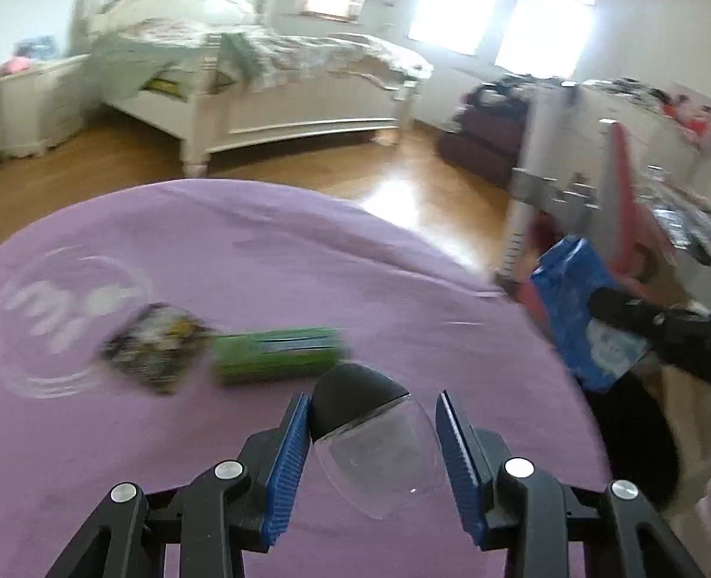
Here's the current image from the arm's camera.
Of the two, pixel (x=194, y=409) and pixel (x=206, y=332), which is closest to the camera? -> pixel (x=194, y=409)
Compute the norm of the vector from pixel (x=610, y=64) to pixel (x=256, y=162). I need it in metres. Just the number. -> 2.92
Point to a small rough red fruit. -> Not in this picture
